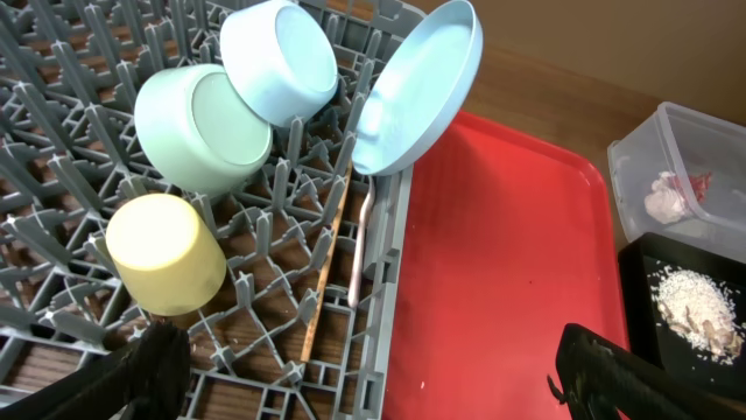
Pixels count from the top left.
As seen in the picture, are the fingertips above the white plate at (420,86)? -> No.
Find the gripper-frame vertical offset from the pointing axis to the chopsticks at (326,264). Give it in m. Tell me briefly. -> Go 0.13 m down.
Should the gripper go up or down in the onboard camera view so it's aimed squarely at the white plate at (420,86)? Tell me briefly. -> Up, as the camera sees it.
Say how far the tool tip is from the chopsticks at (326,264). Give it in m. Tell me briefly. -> It measures 0.27 m.
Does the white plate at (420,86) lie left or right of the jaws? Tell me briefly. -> Going by the photo, right.
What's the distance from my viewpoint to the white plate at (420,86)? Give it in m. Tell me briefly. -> Looks like 0.39 m.
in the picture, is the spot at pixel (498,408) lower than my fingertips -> Yes.
